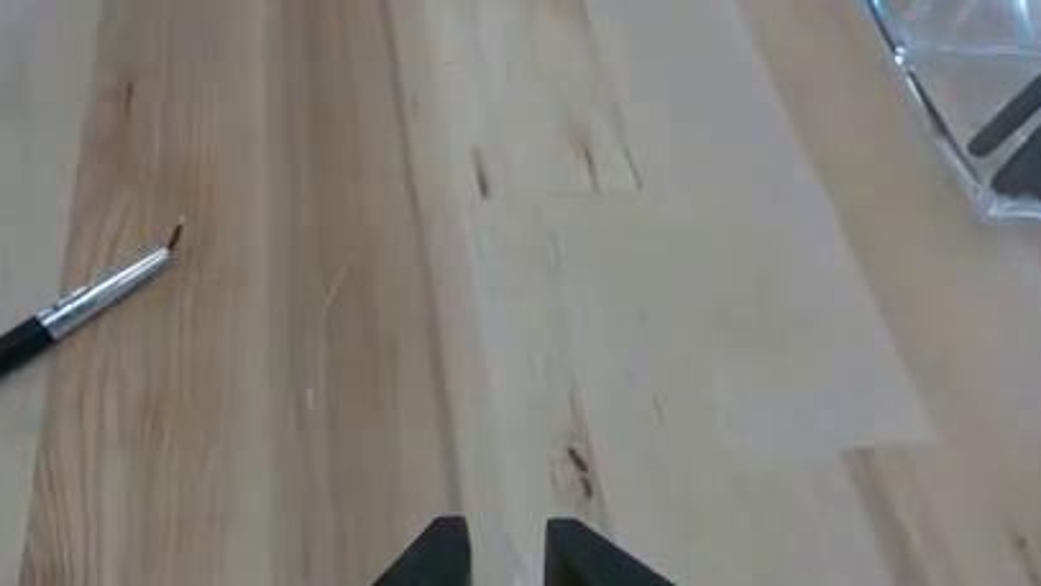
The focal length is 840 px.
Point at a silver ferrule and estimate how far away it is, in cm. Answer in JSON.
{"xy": [98, 295], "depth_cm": 17.1}
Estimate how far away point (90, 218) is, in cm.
18.4
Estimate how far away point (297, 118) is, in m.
0.202
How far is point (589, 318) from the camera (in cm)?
17.6
